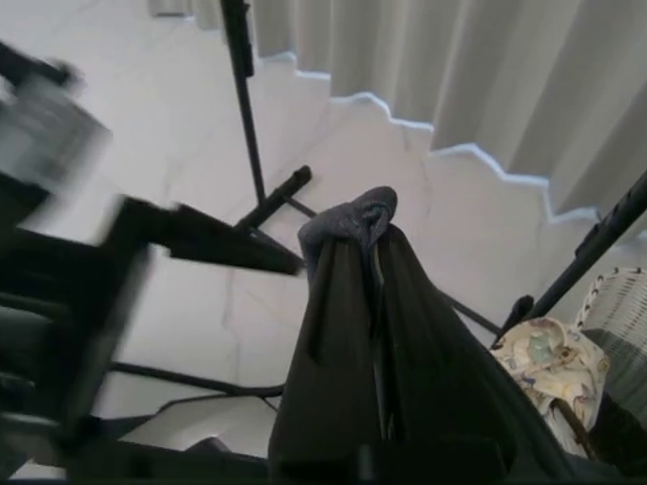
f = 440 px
3D dist point (616, 431) to point (434, 77): 1.0 meters
point (523, 139) to point (186, 333) straight line: 1.0 meters
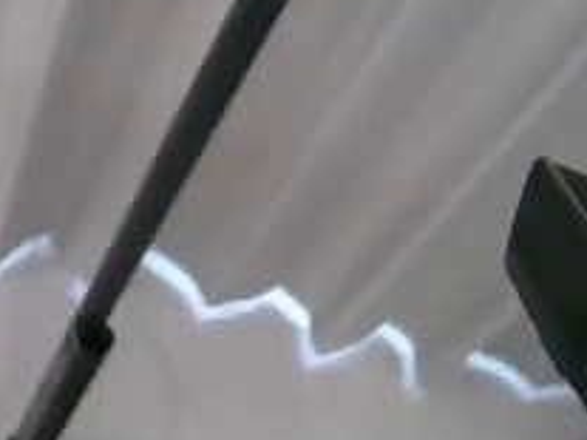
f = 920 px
3D dist point (384, 1) to point (378, 200): 0.4 meters
point (347, 225) to point (86, 69) straight line: 0.5 meters
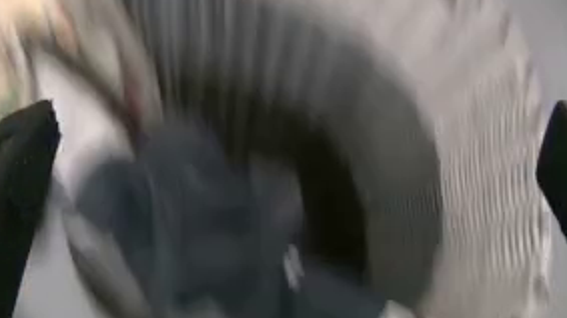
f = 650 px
3D dist point (395, 75) to point (113, 201): 0.4 meters
point (65, 315) to point (203, 251) straight line: 0.5 meters
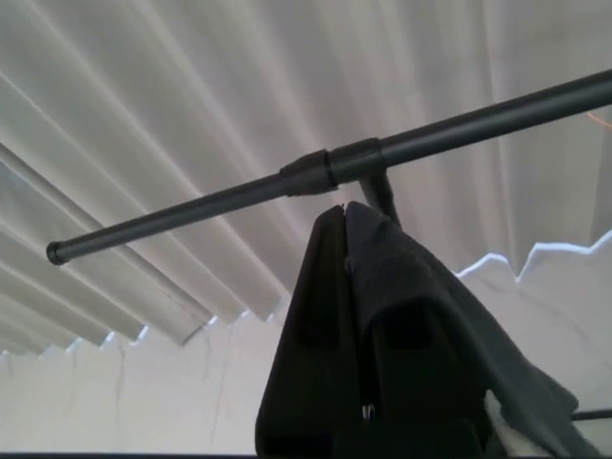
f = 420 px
3D dist point (233, 384) to point (161, 24): 1.2 meters
point (174, 427) to point (218, 170) straight line: 1.0 meters
